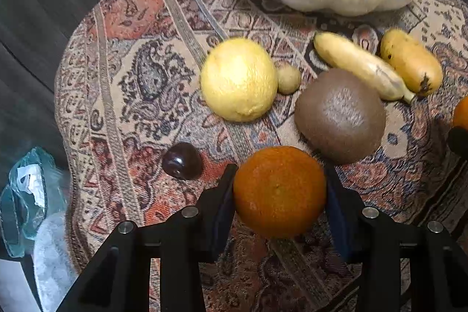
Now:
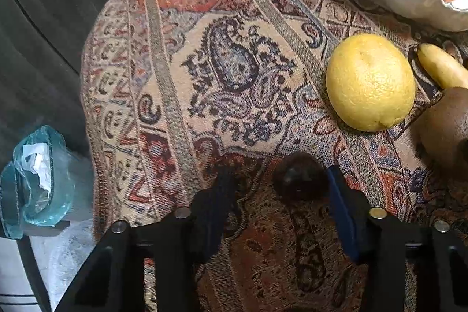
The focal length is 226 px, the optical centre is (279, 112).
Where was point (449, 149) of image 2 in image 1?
[314, 131]
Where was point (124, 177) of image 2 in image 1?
[82, 171]
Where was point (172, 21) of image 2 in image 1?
[114, 49]
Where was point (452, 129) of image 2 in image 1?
[313, 111]
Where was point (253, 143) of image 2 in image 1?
[159, 138]
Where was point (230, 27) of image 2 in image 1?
[152, 49]
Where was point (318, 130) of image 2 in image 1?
[205, 124]
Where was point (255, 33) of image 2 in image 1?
[169, 51]
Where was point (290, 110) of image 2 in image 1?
[187, 110]
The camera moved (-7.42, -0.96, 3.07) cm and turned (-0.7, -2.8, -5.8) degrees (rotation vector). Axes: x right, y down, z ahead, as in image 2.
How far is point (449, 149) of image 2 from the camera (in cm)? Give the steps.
Same point in image 1: (314, 131)
Lens distortion: too large to triangulate
Estimated depth ≈ 10.5 cm
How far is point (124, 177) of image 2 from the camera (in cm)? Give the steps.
Same point in image 1: (82, 171)
Lens distortion: too large to triangulate
Estimated depth ≈ 12.1 cm
